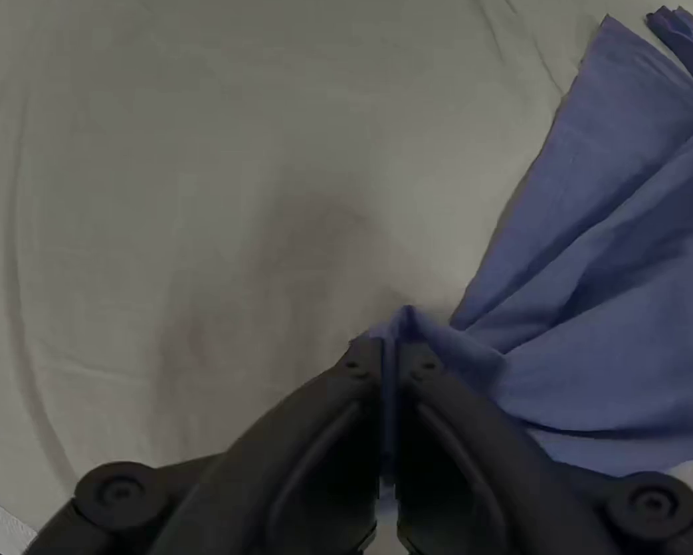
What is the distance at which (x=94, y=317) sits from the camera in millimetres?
141

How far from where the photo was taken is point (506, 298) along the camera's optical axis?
0.155 metres

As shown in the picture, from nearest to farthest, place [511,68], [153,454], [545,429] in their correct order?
1. [153,454]
2. [545,429]
3. [511,68]

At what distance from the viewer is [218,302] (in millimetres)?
147

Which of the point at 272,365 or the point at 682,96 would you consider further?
the point at 682,96

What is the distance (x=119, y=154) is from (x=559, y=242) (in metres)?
0.223

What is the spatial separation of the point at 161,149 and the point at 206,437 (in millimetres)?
132

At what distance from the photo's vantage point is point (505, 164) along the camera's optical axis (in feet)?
0.569

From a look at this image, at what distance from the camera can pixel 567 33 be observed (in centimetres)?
22.3

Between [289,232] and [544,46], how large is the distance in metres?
0.230

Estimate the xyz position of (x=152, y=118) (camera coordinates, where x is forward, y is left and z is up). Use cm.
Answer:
(17.4, 10.7, 7.8)

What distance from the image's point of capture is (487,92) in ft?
0.625

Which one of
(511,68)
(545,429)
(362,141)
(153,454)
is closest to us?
(153,454)

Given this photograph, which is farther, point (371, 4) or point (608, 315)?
point (371, 4)

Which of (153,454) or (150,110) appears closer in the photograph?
(153,454)

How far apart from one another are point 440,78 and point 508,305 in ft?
0.443

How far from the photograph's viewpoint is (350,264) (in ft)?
0.505

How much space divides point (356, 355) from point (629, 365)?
0.464 ft

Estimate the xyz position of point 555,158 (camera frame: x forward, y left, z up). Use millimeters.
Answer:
(176, -114, 61)

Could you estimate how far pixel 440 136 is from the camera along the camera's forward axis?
0.580 ft

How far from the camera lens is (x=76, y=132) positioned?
170 millimetres

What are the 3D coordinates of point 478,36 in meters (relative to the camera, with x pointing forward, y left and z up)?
(0.210, -0.090, 0.163)
